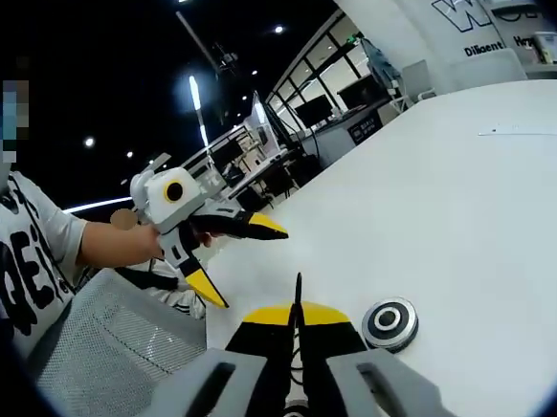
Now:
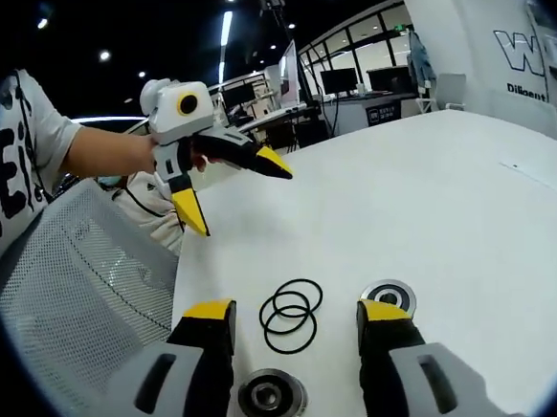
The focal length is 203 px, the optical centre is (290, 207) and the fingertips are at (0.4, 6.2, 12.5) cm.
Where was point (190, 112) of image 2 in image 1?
[179, 198]
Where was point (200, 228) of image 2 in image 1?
[218, 302]
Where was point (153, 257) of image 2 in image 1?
[183, 328]
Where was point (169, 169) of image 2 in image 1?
[177, 255]
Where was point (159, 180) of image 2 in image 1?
[170, 266]
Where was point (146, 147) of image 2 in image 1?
[151, 236]
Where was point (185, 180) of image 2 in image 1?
[193, 262]
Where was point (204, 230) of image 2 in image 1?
[222, 304]
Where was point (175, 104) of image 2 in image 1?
[163, 195]
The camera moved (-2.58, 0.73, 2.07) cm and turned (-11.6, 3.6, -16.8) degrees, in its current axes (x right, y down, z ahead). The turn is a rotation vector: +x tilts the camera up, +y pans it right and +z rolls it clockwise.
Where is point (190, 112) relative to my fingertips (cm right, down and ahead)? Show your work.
In image 1: (179, 198)
Lens distortion: too large to triangulate
Depth by eye: about 19.3 cm
Right of the camera: about -11.3 cm
Down from the camera: about -10.8 cm
Offset = (right, down, depth) - fingertips = (-11.3, -10.8, 19.3) - (0.4, 6.2, 12.5) = (-11.7, -17.0, 6.8) cm
Would the fingertips close on that exact spot? no
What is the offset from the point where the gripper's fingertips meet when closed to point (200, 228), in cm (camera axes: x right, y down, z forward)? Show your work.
In image 1: (218, 302)
Lens distortion: too large to triangulate
Depth by eye: about 15.7 cm
Right of the camera: about -7.5 cm
Down from the camera: about 1.7 cm
Offset = (right, down, depth) - fingertips = (-7.5, 1.7, 15.7) - (0.4, 6.2, 12.5) = (-7.9, -4.5, 3.2) cm
Would the fingertips close on that exact spot? no
